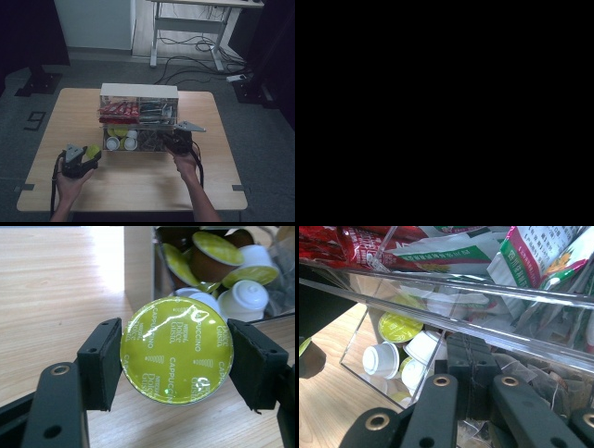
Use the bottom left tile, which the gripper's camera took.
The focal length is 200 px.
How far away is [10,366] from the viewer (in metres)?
0.20

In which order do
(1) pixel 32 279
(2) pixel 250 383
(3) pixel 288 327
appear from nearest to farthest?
(2) pixel 250 383
(3) pixel 288 327
(1) pixel 32 279

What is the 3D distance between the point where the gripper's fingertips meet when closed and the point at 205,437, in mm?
103

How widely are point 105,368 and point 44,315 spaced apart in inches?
8.36

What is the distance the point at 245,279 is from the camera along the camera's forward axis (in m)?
0.20

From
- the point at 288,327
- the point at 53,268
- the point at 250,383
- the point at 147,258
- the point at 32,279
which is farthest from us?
the point at 53,268

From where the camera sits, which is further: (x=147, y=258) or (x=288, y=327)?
(x=288, y=327)

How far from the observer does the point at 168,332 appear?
87 mm

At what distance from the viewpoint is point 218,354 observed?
3.30 inches

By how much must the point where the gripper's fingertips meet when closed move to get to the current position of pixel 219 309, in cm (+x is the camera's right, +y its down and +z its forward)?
(4.5, -3.1, 5.9)

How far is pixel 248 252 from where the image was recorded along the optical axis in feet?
0.62

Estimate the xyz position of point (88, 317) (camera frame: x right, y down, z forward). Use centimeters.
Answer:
(-7.3, -2.5, 25.7)

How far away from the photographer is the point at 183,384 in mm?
82

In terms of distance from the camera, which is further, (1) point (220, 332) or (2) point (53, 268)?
(2) point (53, 268)

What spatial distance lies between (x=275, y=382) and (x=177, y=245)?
18.5 centimetres

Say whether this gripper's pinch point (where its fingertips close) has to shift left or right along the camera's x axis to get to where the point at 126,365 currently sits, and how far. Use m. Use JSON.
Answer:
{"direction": "left", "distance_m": 0.027}

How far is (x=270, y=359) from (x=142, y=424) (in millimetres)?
135

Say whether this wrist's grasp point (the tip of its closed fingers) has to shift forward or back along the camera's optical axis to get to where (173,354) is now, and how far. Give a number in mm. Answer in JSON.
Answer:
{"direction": "back", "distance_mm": 28}

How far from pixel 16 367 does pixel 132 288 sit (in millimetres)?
150

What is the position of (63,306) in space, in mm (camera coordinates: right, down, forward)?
(-109, -39, 266)

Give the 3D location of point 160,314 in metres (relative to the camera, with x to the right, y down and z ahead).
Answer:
(0.006, -0.010, 0.090)

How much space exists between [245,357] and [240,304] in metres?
0.13

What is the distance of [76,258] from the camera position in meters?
0.35

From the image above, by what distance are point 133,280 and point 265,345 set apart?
19.2 centimetres

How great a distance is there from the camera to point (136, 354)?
0.286ft

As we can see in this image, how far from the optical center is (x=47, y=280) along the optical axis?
302mm

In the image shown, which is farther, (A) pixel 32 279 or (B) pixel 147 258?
(A) pixel 32 279
